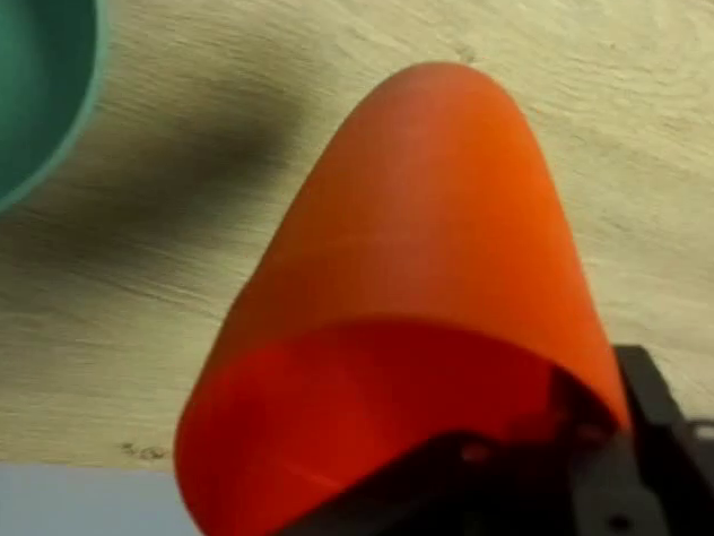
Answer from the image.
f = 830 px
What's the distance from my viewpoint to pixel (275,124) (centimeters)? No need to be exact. 34cm
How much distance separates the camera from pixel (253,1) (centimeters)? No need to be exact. 31cm
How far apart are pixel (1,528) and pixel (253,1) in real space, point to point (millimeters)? 279mm
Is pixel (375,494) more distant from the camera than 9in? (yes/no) no
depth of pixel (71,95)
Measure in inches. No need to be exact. 10in
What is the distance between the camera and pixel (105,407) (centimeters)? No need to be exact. 40cm
